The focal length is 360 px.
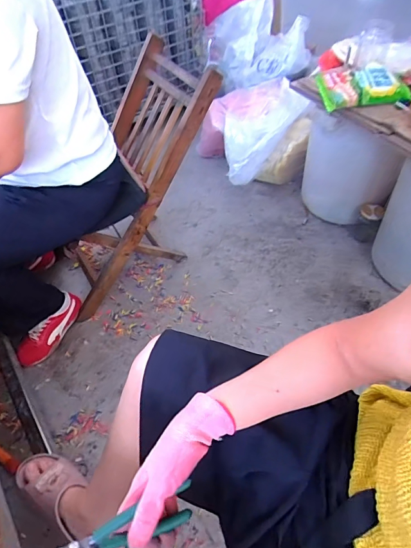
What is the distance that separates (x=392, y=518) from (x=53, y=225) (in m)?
0.80

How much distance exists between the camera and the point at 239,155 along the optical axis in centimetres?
138.0

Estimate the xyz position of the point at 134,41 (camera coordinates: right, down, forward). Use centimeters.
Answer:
(-29.8, -96.8, 148.7)

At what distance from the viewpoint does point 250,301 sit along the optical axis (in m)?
1.20

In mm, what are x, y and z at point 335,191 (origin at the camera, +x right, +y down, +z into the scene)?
(450, -287, 1262)

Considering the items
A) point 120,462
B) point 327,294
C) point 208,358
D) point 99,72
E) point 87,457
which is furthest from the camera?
point 99,72

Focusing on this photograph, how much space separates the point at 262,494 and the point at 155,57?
1055mm

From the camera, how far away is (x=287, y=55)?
140.0 centimetres

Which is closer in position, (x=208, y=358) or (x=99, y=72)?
(x=208, y=358)

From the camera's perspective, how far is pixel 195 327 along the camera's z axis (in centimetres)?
115.3

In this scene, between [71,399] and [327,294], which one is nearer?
[71,399]

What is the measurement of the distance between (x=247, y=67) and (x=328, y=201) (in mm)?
742

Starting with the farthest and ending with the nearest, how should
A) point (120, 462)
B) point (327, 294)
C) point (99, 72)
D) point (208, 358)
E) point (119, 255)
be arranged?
point (99, 72) → point (327, 294) → point (119, 255) → point (120, 462) → point (208, 358)

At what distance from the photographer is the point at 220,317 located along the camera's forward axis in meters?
1.17

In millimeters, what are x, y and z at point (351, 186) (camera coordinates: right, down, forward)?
(493, -297, 1229)

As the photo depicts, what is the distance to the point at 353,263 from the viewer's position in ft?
4.16

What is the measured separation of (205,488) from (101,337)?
0.63m

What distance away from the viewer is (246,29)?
169.4 centimetres

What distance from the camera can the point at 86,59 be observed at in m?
1.43

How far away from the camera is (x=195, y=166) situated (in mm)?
1573

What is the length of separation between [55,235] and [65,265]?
51.0 cm

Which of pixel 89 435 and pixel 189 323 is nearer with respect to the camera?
pixel 89 435

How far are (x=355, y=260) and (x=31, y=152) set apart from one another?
3.444ft
